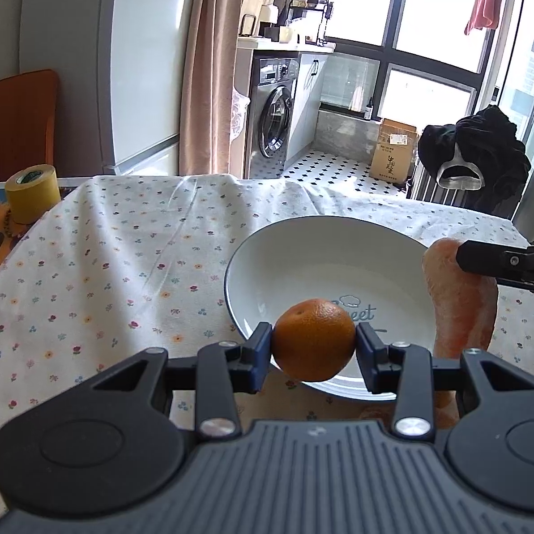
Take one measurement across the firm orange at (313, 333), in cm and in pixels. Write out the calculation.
Actual size ≈ 3.4 cm
Endpoints: (313, 299), (313, 381)
Size in pixels = 381 − 299 = 82 px
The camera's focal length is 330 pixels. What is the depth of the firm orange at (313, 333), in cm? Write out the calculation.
Depth = focal length × actual size / size in pixels = 330 × 3.4 / 82 = 13.7 cm
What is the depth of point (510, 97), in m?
1.640
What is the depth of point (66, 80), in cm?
65.9
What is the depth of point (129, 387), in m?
0.075
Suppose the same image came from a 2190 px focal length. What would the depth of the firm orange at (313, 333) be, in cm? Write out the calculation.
Depth = focal length × actual size / size in pixels = 2190 × 3.4 / 82 = 90.8 cm
